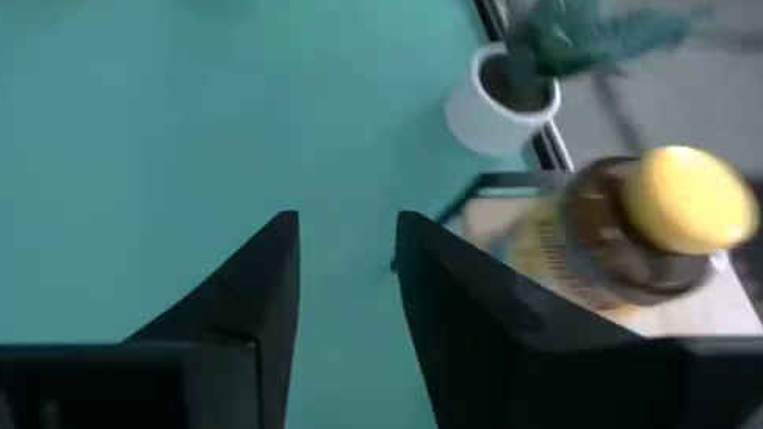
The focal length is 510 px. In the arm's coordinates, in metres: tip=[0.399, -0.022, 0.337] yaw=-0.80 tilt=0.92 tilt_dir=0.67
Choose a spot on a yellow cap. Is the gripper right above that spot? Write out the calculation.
Yellow cap: pixel (643, 226)
Spot straight below the gripper: (268, 407)
Error right in the picture ~ 0.131 m
Error up in the picture ~ 0.040 m
Picture right, in the arm's axes = (cos(yaw), sin(yaw)) = (cos(-0.80), sin(-0.80)) = (0.697, -0.717)
Picture up, in the arm's axes = (-sin(yaw), cos(yaw)) = (0.717, 0.697)
Move = error right * picture right + error up * picture up = 0.131 * (0.697, -0.717) + 0.040 * (0.717, 0.697) = (0.120, -0.066) m
Goal = tip + move = (0.399, -0.022) + (0.120, -0.066) = (0.519, -0.088) m
Distance to move = sqrt(0.120**2 + (-0.066)**2) = 0.137 m
Lined up (within 0.02 m)? 0.137 >= 0.02, so no
